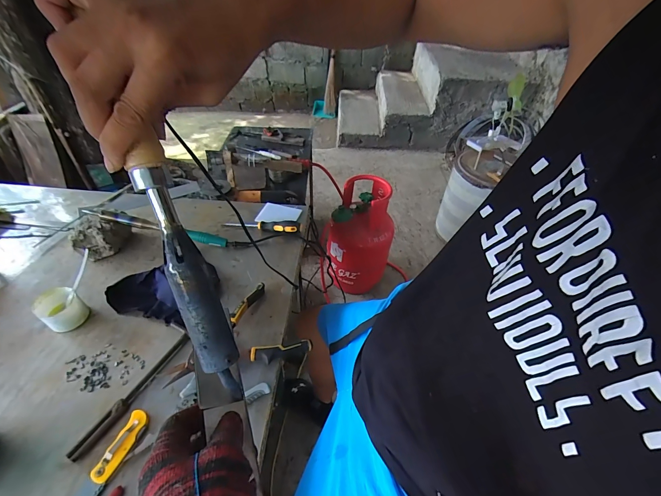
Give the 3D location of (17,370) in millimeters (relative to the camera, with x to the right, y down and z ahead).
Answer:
(-525, 205, 527)

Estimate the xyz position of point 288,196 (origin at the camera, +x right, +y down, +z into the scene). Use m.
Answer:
(-0.149, -0.184, 1.114)

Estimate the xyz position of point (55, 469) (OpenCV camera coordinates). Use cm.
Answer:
(-37.7, 30.3, 43.1)

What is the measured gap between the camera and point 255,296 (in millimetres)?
626

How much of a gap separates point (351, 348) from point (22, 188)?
991 mm

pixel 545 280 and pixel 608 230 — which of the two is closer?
pixel 608 230

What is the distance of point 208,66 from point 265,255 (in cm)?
55.0

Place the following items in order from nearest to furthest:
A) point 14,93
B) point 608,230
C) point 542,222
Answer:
point 608,230
point 542,222
point 14,93

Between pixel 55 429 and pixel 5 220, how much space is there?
599 mm

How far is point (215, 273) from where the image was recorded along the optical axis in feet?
2.162

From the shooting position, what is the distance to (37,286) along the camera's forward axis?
2.088ft

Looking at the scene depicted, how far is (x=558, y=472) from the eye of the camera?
22.1 centimetres

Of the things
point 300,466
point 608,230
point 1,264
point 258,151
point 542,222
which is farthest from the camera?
point 258,151

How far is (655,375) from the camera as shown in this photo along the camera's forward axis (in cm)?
16.4

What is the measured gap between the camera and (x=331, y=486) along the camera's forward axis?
437mm

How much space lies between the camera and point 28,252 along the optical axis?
70.8cm

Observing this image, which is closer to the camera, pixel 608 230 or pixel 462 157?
pixel 608 230

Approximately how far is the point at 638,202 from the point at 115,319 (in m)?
0.745

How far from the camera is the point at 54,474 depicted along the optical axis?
0.426m

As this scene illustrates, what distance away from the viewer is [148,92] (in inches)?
7.95

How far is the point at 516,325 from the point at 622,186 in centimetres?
12.8

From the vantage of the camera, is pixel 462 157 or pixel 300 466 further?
pixel 462 157

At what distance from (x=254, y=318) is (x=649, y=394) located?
55.1cm
